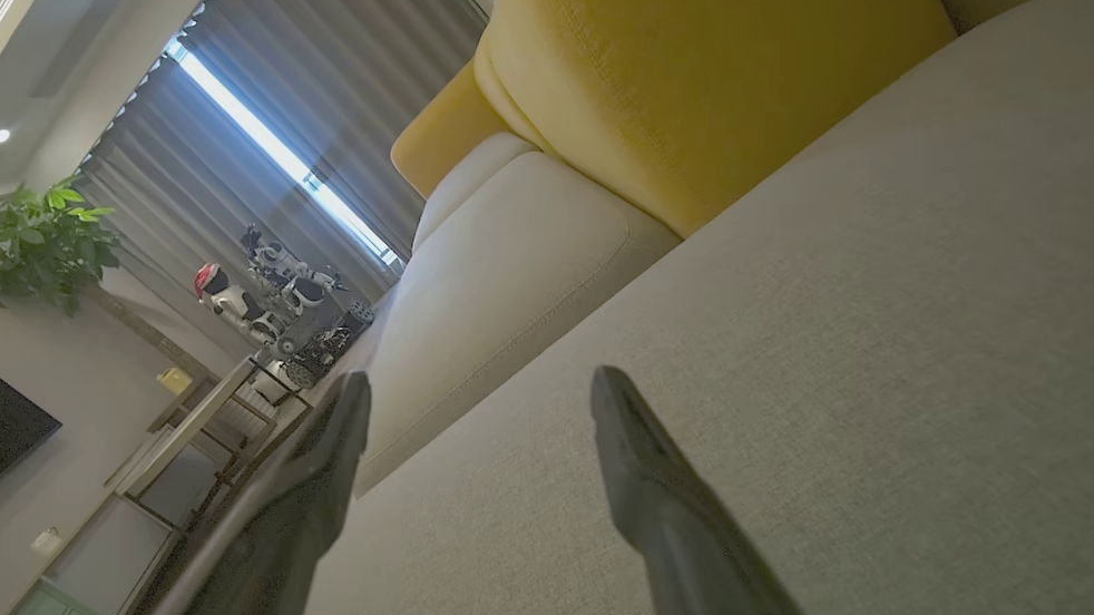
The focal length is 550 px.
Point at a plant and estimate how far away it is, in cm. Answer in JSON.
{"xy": [49, 244], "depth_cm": 315.8}
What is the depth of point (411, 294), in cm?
123.2
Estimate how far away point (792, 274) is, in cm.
31.2
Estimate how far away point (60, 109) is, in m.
3.588
